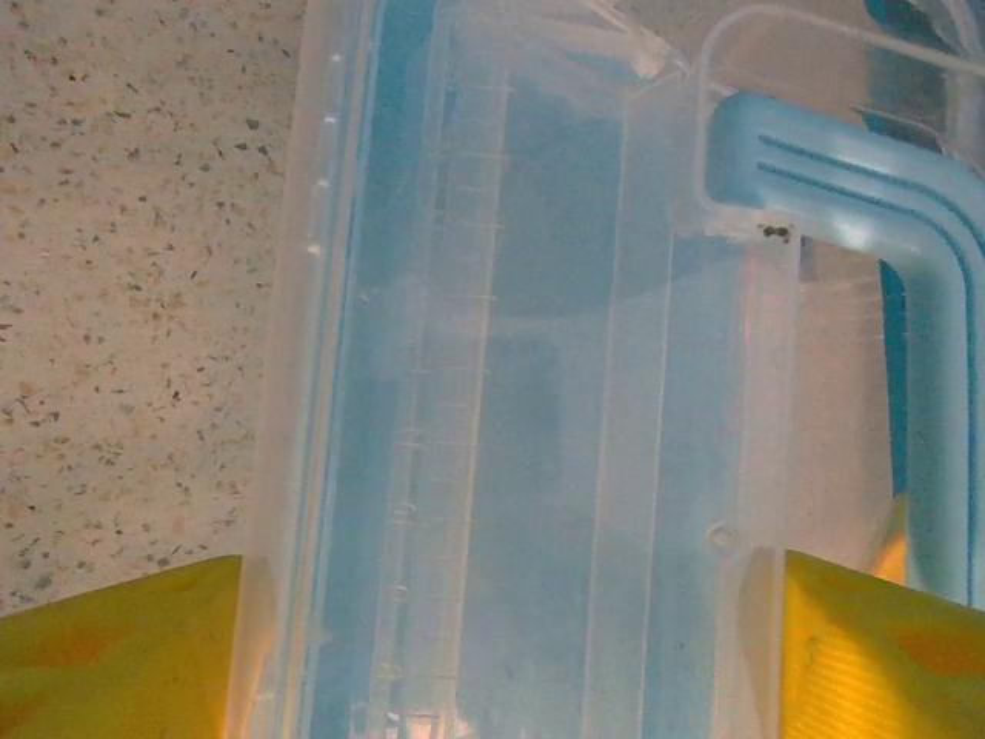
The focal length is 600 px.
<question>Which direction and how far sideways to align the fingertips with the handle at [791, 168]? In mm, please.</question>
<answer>right by 51 millimetres</answer>
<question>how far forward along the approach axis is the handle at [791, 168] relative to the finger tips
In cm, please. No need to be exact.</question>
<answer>4 centimetres</answer>
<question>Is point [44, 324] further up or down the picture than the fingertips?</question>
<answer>up</answer>
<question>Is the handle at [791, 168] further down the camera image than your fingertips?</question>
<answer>no</answer>
